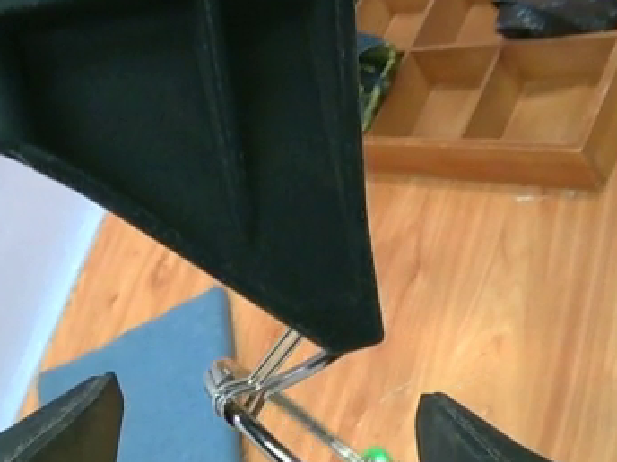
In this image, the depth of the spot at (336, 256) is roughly 14.3 cm.
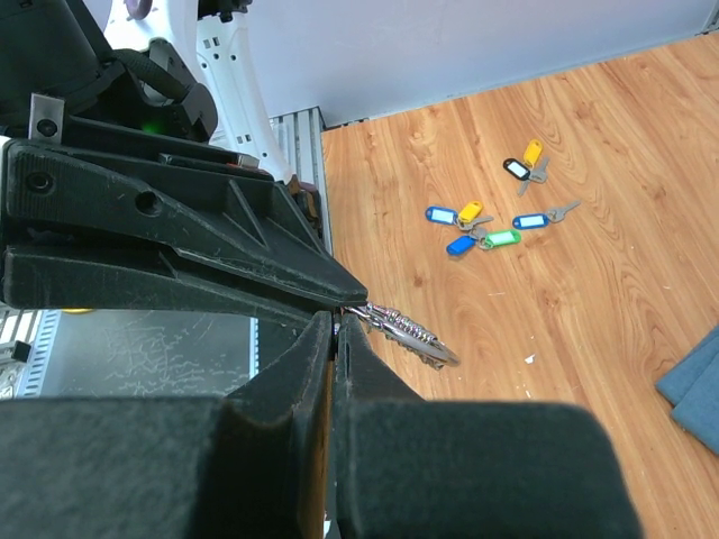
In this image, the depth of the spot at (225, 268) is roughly 15.4 cm.
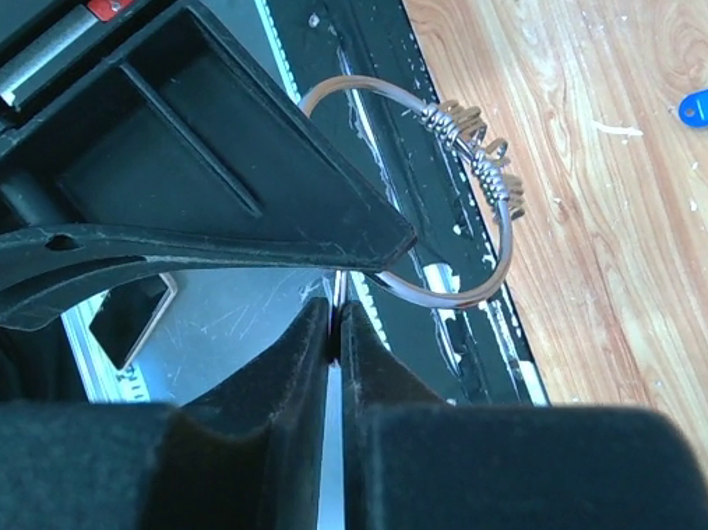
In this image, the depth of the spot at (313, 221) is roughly 13.1 cm.
